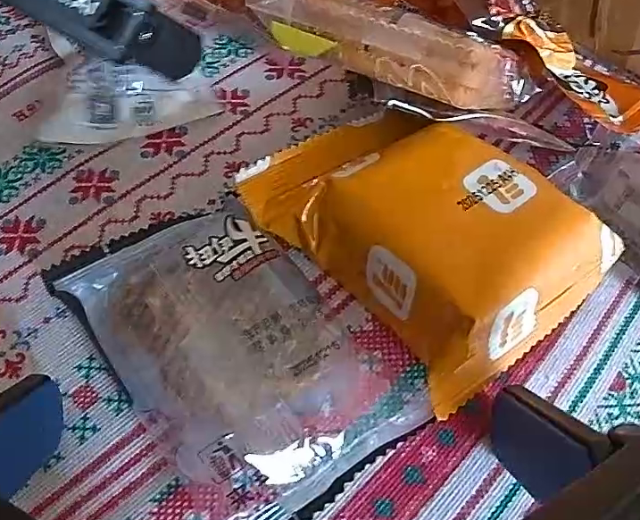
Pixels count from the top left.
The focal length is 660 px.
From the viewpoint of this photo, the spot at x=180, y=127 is 216 millimeters away.
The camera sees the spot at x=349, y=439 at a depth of 140 millimeters.
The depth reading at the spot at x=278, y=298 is 156 millimeters.
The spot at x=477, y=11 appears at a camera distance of 219 millimeters.
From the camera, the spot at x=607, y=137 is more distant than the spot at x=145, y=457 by 57 millimeters.
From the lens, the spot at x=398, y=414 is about 143 millimeters away.
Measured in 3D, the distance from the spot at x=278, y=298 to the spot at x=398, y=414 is 39 millimeters.
